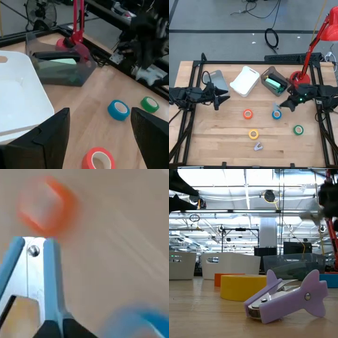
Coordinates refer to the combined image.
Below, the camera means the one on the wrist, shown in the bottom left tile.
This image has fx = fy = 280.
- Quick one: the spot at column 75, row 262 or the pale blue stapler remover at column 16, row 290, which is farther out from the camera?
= spot at column 75, row 262
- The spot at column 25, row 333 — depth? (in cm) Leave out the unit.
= 30.7
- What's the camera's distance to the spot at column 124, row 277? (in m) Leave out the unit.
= 0.261
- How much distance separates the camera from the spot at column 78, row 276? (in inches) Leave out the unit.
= 11.4
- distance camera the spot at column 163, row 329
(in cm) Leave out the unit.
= 20.6
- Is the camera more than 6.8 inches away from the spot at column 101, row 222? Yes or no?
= yes
